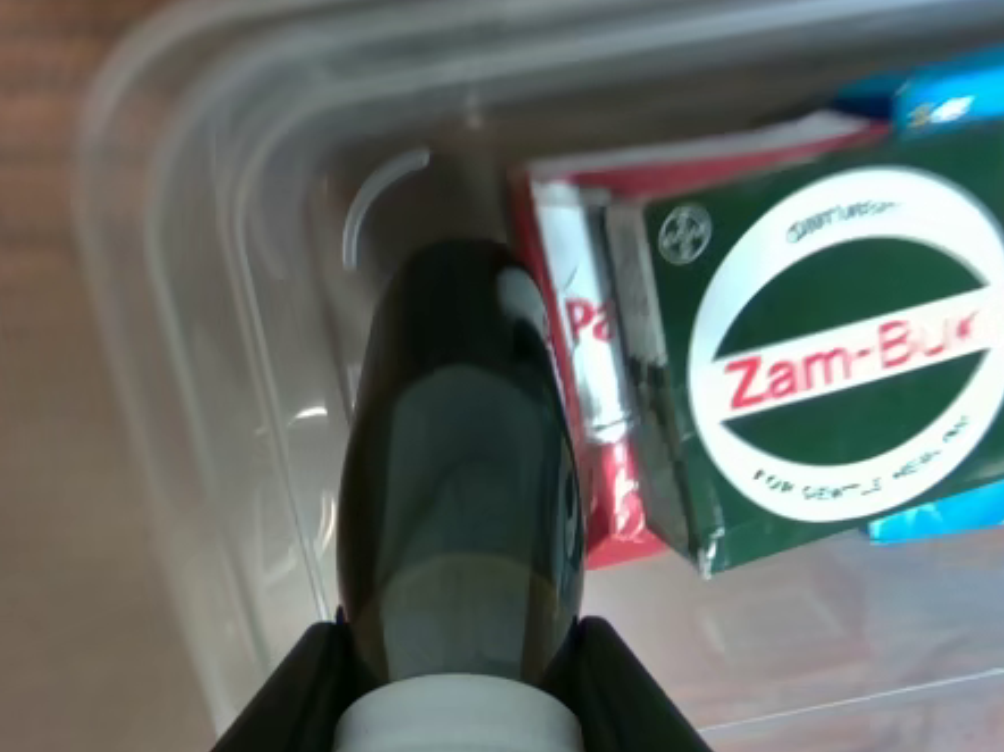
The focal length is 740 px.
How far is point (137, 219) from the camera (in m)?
0.167
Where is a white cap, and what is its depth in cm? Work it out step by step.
Position in the image: (450, 739)
Opposite edges: (335, 740), (580, 740)
Apparent size = 580 - 335 = 245 px
True size ≈ 2.4 cm
Depth = focal length · true size / apparent size = 740 · 2.4 / 245 = 7.2 cm
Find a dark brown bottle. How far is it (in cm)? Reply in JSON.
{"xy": [462, 525], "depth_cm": 8.4}
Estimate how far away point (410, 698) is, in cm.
7.1
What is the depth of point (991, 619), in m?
0.220
